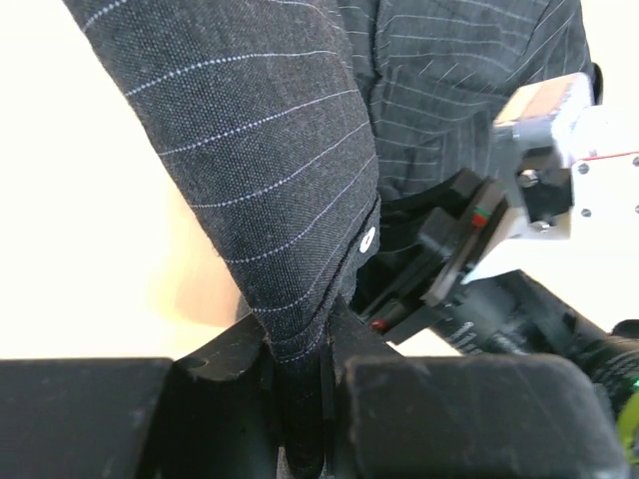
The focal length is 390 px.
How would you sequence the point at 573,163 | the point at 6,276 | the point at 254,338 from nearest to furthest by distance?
the point at 254,338 → the point at 573,163 → the point at 6,276

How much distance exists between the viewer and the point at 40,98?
209mm

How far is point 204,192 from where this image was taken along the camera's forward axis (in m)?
0.07

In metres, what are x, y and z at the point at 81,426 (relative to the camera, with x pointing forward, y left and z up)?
(0.031, 0.019, -0.014)

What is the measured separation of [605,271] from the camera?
0.41 metres

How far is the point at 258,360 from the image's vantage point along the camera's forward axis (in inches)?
3.02

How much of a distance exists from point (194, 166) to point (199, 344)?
265 mm

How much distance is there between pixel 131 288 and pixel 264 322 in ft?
0.72

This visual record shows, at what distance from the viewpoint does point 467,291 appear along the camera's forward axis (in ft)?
0.61

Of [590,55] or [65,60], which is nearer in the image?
[65,60]

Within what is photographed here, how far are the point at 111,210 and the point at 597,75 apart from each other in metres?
0.37

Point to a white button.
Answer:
[366, 239]

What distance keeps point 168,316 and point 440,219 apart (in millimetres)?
212

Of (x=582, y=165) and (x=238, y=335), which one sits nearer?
(x=238, y=335)

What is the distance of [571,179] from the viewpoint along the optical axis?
12.8cm

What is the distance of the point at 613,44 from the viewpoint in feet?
0.95

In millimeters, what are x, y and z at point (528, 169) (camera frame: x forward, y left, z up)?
(134, -71, 26)

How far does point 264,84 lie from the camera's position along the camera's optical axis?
78mm
